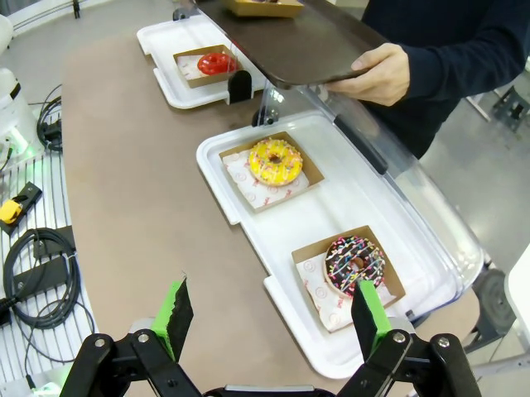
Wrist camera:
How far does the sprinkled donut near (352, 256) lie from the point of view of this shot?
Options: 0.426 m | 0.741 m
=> 0.426 m
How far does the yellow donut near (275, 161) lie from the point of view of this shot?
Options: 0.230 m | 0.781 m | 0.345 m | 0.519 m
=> 0.519 m
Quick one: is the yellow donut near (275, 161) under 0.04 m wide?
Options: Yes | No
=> No
